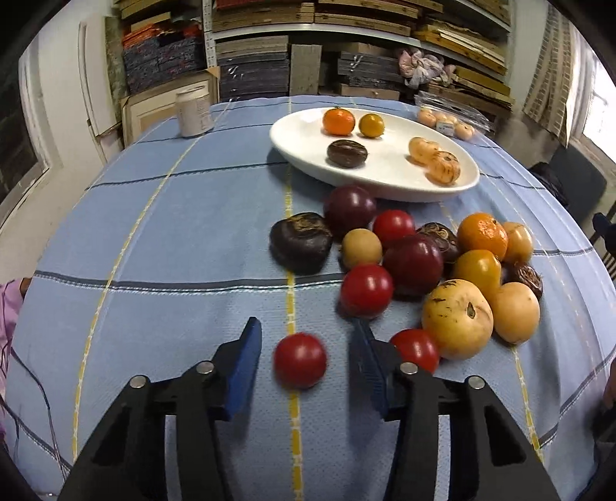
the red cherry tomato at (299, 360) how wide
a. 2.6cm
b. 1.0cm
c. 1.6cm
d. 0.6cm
a
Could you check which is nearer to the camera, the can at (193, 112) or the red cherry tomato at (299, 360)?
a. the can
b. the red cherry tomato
b
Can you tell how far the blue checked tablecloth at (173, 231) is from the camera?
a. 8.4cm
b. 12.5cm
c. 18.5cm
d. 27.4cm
c
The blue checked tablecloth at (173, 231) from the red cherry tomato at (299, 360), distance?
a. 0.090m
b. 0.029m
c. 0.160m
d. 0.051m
c
